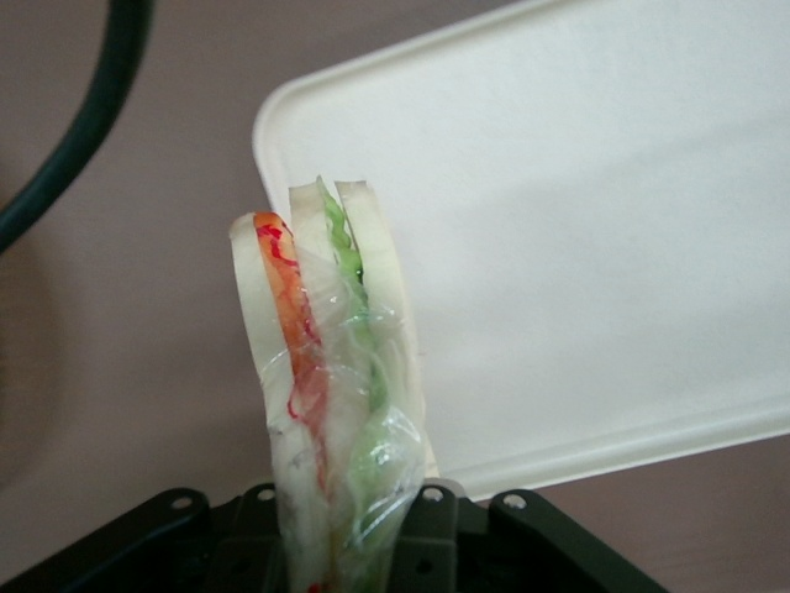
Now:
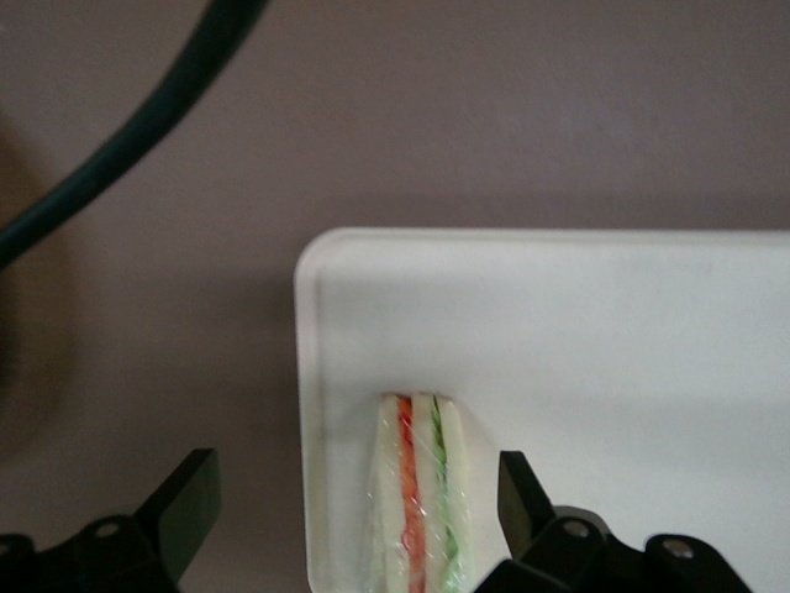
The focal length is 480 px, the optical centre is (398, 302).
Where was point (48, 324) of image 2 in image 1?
[32, 308]
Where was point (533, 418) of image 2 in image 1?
[549, 237]
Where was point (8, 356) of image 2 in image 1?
[1, 356]
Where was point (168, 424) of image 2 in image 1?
[184, 373]
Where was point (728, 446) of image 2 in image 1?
[754, 201]
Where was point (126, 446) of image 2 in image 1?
[149, 412]
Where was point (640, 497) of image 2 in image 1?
[680, 285]
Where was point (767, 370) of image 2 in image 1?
[770, 105]
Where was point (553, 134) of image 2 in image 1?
out of view
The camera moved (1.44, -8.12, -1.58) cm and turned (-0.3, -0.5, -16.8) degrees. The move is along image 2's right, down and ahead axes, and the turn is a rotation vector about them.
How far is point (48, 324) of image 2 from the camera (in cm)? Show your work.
Same point in image 1: (32, 308)
Lens distortion: small
Corrected for the turn = (32, 308) rotated by (0.3, 0.5, 16.8) degrees = (52, 201)
Parallax in y = 201 − 324 = -123 px
Pixels from centre = 201 − 302 = -101 px
Depth = (focal length × move down − pixels from centre × move ahead) / parallax = (480 × (-8.12) − (-101) × (-1.58)) / (-123) = (-3897.6 − 159.58) / (-123) = -4057.18 / (-123) = 33.0 cm
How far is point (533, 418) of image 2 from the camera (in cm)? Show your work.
Same point in image 1: (549, 237)
Lens distortion: small
Corrected for the turn = (549, 237) rotated by (0.3, 0.5, 16.8) degrees = (566, 281)
Parallax in y = 281 − 418 = -137 px
Pixels from centre = 281 − 302 = -21 px
Depth = (focal length × move down − pixels from centre × move ahead) / parallax = (480 × (-8.12) − (-21) × (-1.58)) / (-137) = (-3897.6 − 33.18) / (-137) = -3930.78 / (-137) = 28.7 cm
